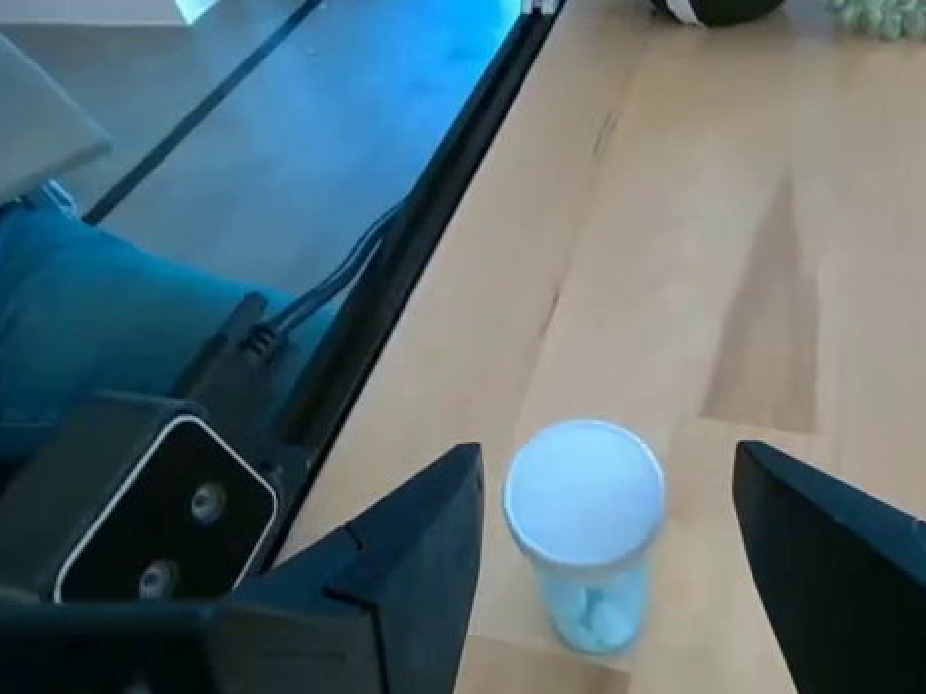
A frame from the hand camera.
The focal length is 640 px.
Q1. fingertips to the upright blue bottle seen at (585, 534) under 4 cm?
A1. yes

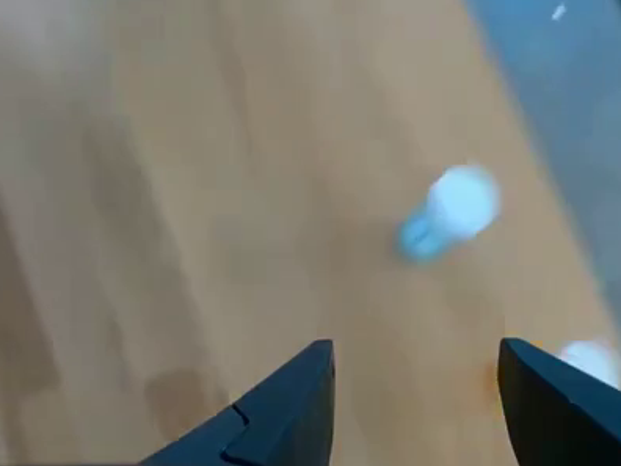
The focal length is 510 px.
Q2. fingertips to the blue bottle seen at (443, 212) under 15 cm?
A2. yes

